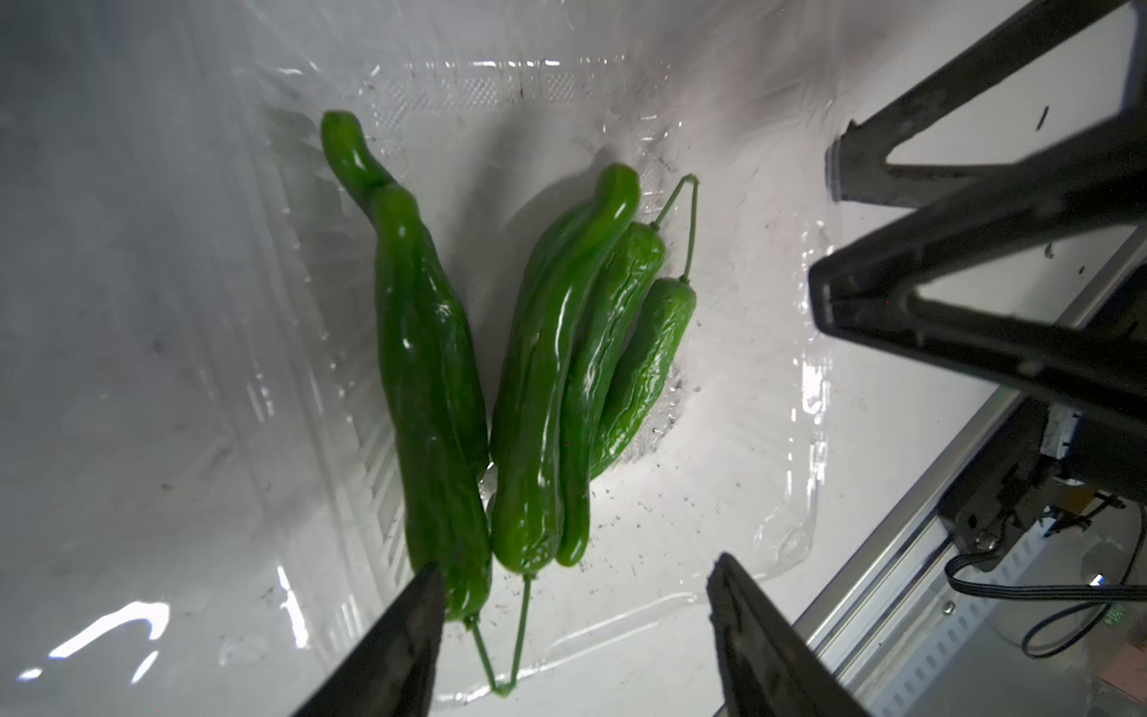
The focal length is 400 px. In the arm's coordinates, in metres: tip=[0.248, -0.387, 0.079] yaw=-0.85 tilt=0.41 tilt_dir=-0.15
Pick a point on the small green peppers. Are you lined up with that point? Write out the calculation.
Small green peppers: pixel (434, 371)
Where the gripper would land: (552, 533)
Error right in the image ≈ -0.028 m
Error up in the image ≈ 0.043 m
Image right, in the arm's axes = (cos(yaw), sin(yaw)) = (cos(-0.85), sin(-0.85)) = (0.660, -0.751)
Image up, in the arm's axes = (-sin(yaw), cos(yaw)) = (0.751, 0.660)
Move = error right * image right + error up * image up = -0.028 * (0.660, -0.751) + 0.043 * (0.751, 0.660) = (0.014, 0.049) m
Goal = tip + move = (0.248, -0.387) + (0.014, 0.049) = (0.262, -0.338) m
Distance to move = sqrt(0.014^2 + 0.049^2) = 0.051 m
Lined up (within 0.02 m)? 0.051 >= 0.02, so no
